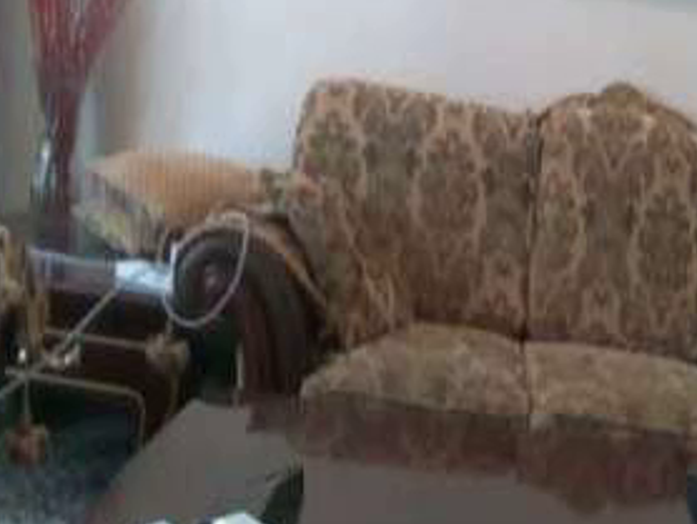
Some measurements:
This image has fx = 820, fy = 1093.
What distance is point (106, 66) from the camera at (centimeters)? Approximately 294.7 centimeters.
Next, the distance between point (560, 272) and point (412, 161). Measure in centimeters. Approximately 51.4 centimeters.
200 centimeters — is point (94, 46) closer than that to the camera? No.
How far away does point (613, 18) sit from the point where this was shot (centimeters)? Approximately 264.0 centimeters.
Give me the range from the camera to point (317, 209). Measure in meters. Approximately 2.110 meters.
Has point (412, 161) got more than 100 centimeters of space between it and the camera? Yes.
